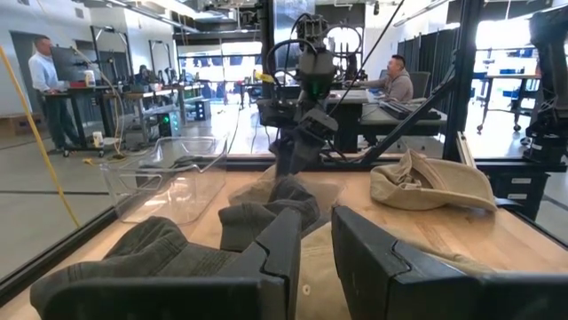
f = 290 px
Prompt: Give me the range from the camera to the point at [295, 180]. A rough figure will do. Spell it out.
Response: Fifty-two centimetres.

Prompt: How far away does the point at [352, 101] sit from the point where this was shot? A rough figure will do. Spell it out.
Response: One hundred twelve centimetres.

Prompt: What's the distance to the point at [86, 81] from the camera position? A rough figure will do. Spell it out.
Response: Four hundred fifteen centimetres.

